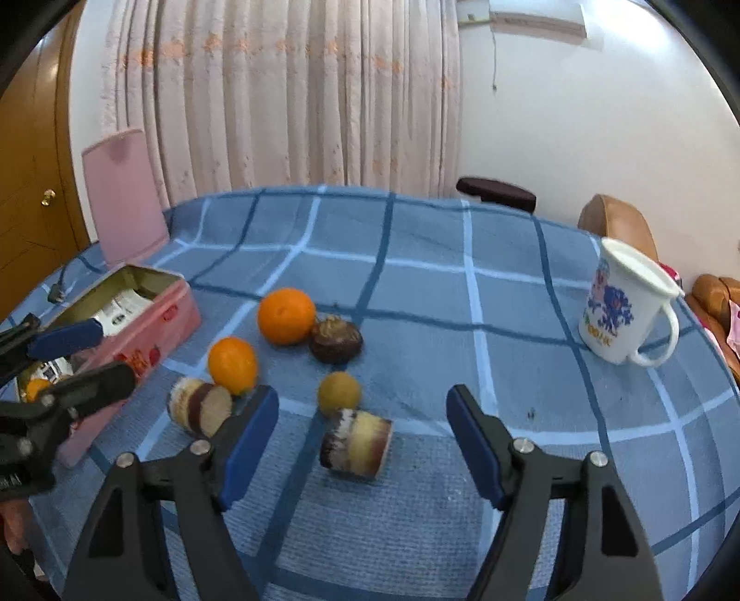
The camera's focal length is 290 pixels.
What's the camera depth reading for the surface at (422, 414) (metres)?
Somewhere near 0.165m.
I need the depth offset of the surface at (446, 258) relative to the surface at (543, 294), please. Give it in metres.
by 0.050m
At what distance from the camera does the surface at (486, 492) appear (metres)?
Approximately 0.064m.
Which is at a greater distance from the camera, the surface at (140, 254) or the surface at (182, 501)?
the surface at (140, 254)
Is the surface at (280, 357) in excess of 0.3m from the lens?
nope
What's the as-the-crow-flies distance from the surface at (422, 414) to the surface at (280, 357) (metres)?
Just about 0.111m.
